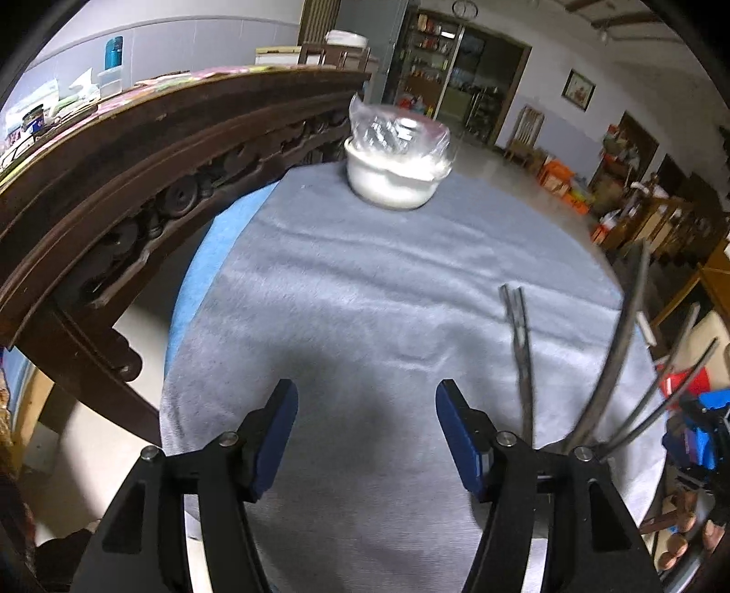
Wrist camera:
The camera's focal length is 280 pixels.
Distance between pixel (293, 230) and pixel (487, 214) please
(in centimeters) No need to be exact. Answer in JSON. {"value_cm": 40}
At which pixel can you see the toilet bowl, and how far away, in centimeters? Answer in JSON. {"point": null, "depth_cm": null}
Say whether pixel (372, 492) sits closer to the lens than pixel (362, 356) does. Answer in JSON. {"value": true}
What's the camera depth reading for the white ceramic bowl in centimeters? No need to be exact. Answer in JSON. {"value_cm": 39}
